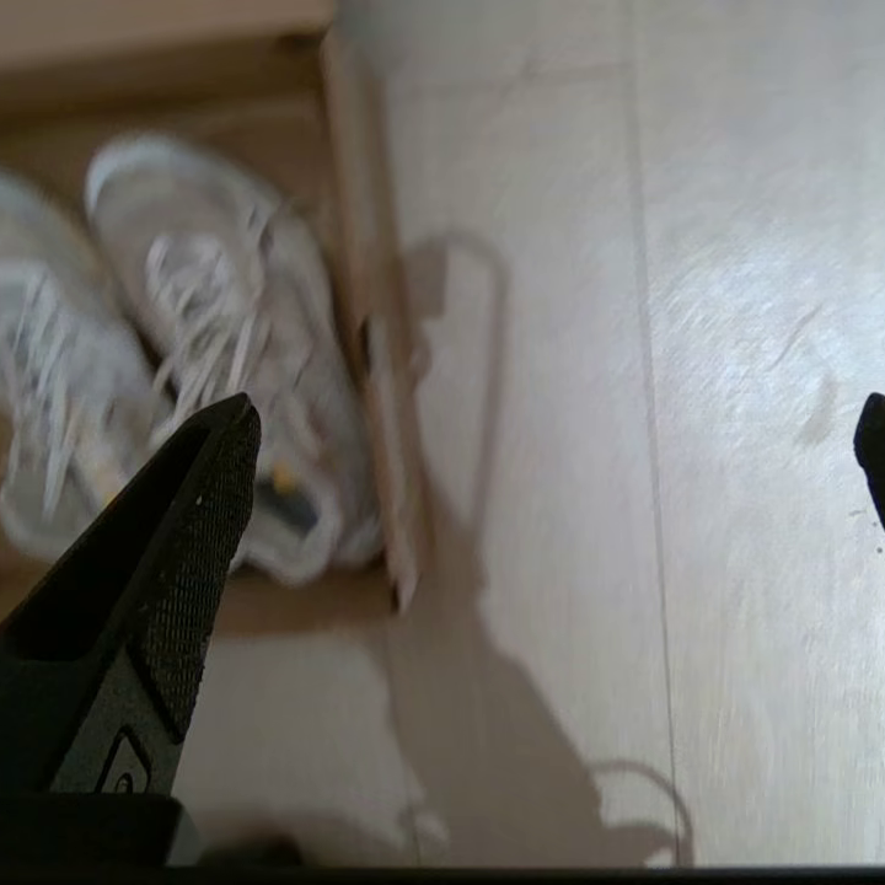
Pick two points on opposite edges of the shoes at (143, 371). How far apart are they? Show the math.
True size ≈ 20.4 cm
Edges: (2, 408), (333, 324)
Size in pixels = √((333 − 2)² + (408 − 324)²) = 341 px
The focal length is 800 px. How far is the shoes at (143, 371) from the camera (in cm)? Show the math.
Depth = focal length × true size ÷ size in pixels = 800 × 20.4 ÷ 341 = 47.9 cm
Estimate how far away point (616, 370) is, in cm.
53.8
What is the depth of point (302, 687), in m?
0.608
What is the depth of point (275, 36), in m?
0.379
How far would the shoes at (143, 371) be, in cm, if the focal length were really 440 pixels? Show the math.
Depth = focal length × true size ÷ size in pixels = 440 × 20.4 ÷ 341 = 26.3 cm
